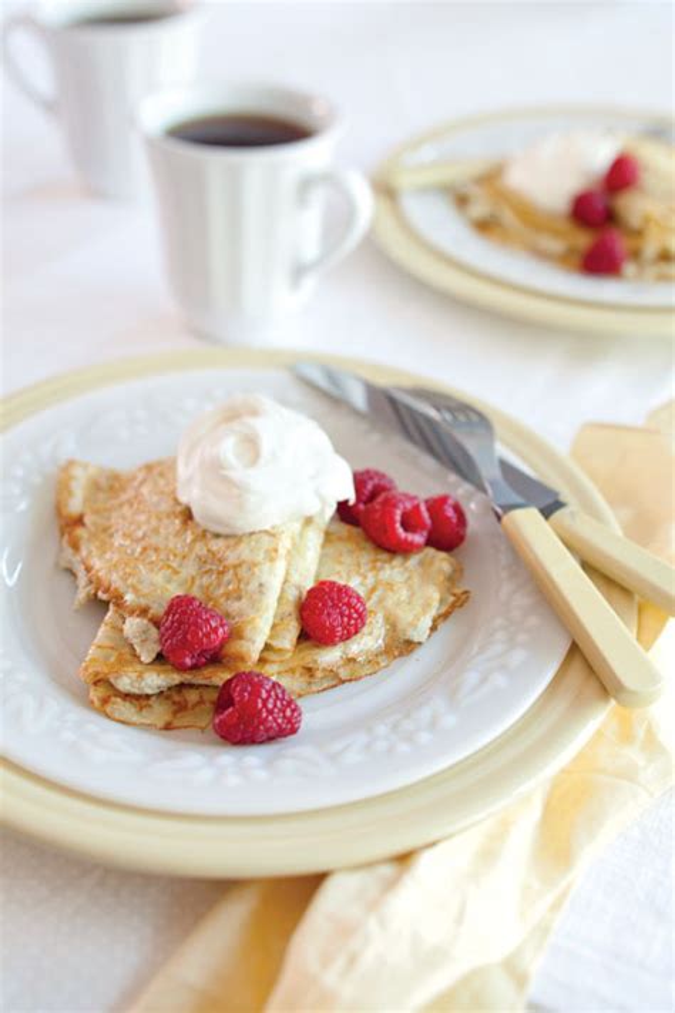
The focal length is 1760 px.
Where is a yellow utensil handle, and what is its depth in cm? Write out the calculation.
Location: (584, 610)
Opposite edges: (511, 510), (650, 703)
Apparent size = √((650 − 511)² + (703 − 510)²) = 238 px
True size ≈ 7.3 cm
Distance from the camera = focal length × true size ÷ apparent size = 1760 × 7.3 ÷ 238 = 54.0 cm
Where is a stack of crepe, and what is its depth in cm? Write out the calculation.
Location: (234, 582)
Opposite edges: (63, 562), (447, 616)
Apparent size = √((447 − 63)² + (616 − 562)²) = 388 px
True size ≈ 12.4 cm
Distance from the camera = focal length × true size ÷ apparent size = 1760 × 12.4 ÷ 388 = 56.2 cm
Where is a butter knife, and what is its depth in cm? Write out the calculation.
Location: (521, 533)
Opposite edges: (311, 362), (661, 690)
Apparent size = √((661 − 311)² + (690 − 362)²) = 480 px
True size ≈ 15.4 cm
Distance from the camera = focal length × true size ÷ apparent size = 1760 × 15.4 ÷ 480 = 56.5 cm
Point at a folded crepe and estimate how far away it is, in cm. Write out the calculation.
Location: (308, 663)
Opposite edges: (91, 703), (459, 580)
Apparent size = √((459 − 91)² + (703 − 580)²) = 388 px
True size ≈ 12.1 cm
Distance from the camera = focal length × true size ÷ apparent size = 1760 × 12.1 ÷ 388 = 54.9 cm
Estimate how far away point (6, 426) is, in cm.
64.1
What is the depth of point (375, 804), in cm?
49.7
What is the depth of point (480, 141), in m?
0.89
